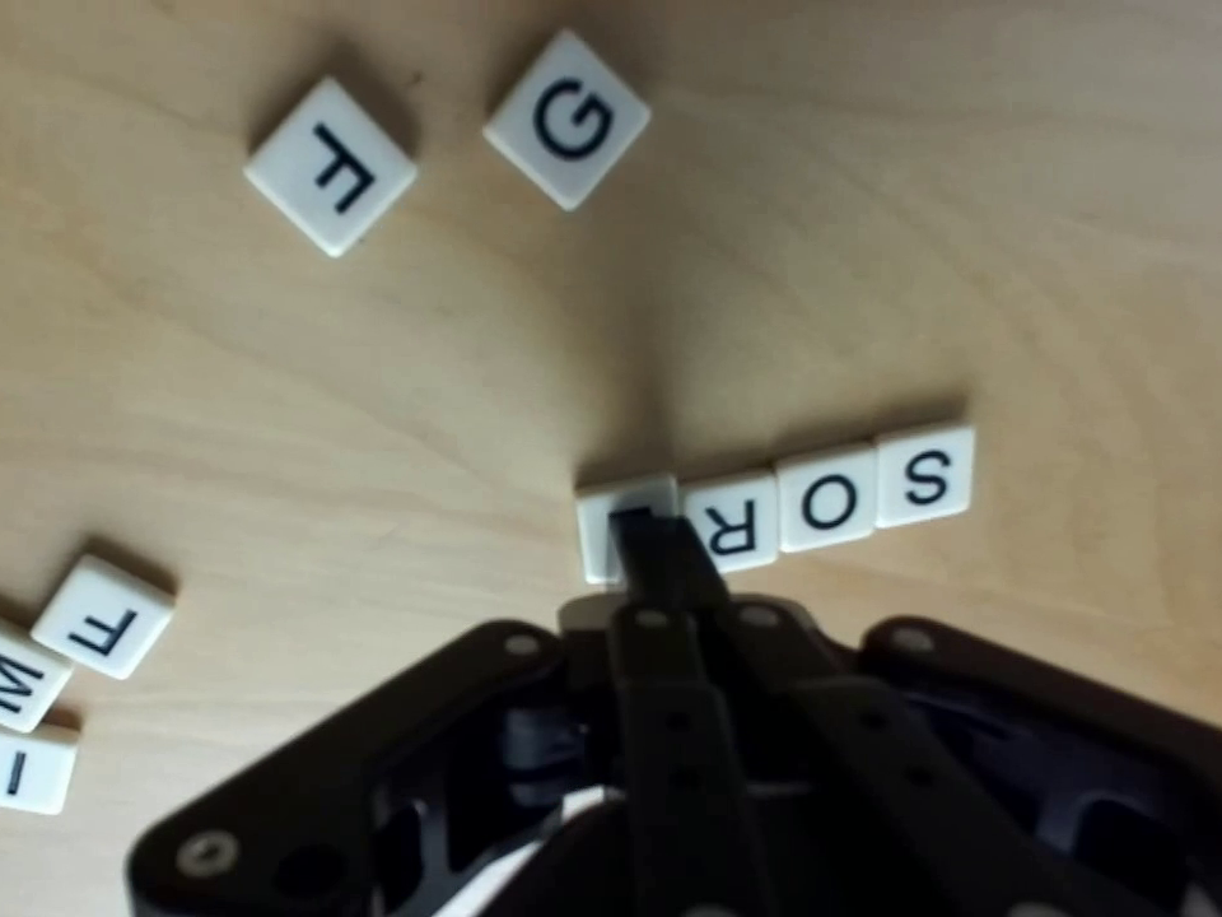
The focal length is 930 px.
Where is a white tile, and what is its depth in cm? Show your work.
Position in the image: (569, 119)
Edge pixels: (524, 171), (610, 70)
Size in pixels = √((610 − 524)² + (171 − 70)²) = 133 px
Physical size ≈ 1.9 cm
Depth = focal length × physical size / size in pixels = 930 × 1.9 / 133 = 13.3 cm
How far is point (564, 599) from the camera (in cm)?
18.0
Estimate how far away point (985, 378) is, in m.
0.170
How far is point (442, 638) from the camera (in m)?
0.181
